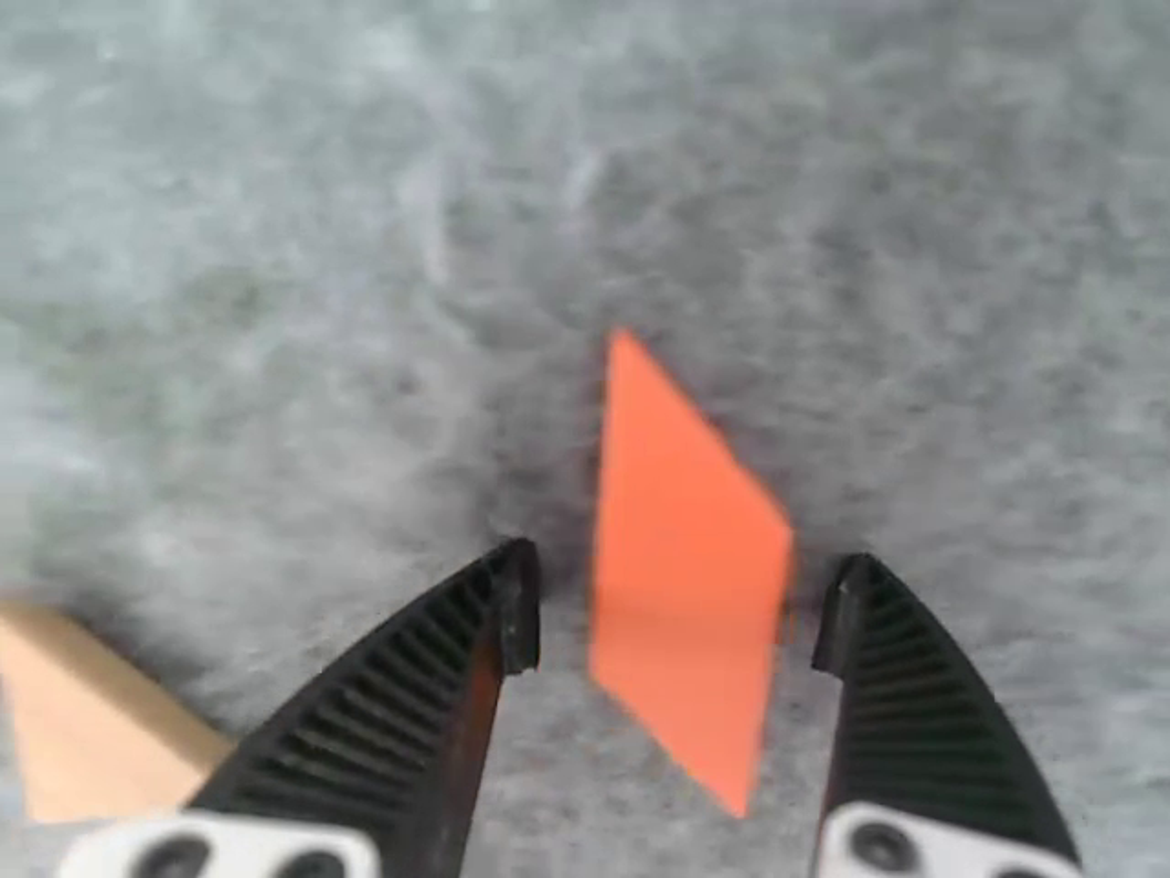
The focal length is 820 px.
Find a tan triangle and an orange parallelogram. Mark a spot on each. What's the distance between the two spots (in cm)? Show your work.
Tan triangle: at (74, 723), depth ≈ 12.0 cm
Orange parallelogram: at (684, 566), depth ≈ 12.0 cm
Difference across the image ≈ 9.2 cm
Depth difference = 12.0 − 12.0 = 0.0 cm
Distance = √(difference across the image² + depth difference²) = √(9.2² + 0.0²) = 9.2 cm
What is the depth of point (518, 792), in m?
0.13
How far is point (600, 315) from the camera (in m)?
0.11
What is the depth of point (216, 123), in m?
0.10
